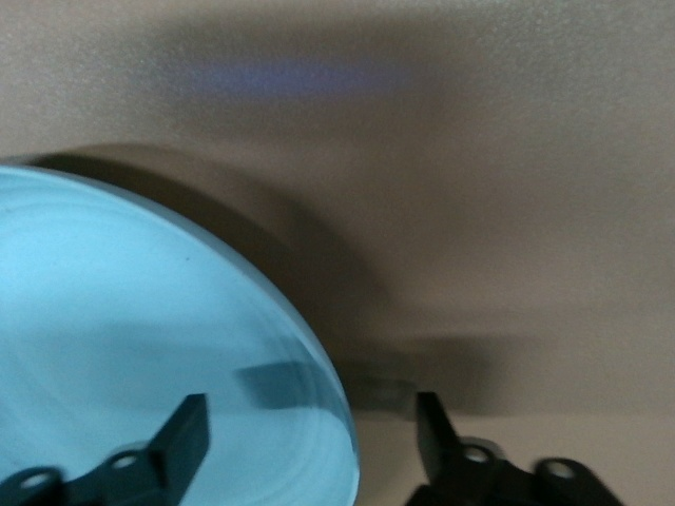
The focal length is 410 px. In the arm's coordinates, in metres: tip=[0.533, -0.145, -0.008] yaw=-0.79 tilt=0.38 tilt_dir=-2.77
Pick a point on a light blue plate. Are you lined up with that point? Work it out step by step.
Light blue plate: at (132, 313)
Where the gripper would land: (313, 403)
Error right in the picture ≈ -0.069 m
Error up in the picture ≈ 0.038 m
Picture right, in the arm's axes = (cos(yaw), sin(yaw)) = (cos(-0.79), sin(-0.79)) = (0.704, -0.710)
Picture up, in the arm's axes = (-sin(yaw), cos(yaw)) = (0.710, 0.704)
Move = error right * picture right + error up * picture up = -0.069 * (0.704, -0.710) + 0.038 * (0.710, 0.704) = (-0.022, 0.076) m
Target = tip + move = (0.533, -0.145) + (-0.022, 0.076) = (0.511, -0.069) m
Length of the move = sqrt((-0.022)^2 + 0.076^2) = 0.079 m
Lined up (within 0.02 m)? 0.079 >= 0.02, so no
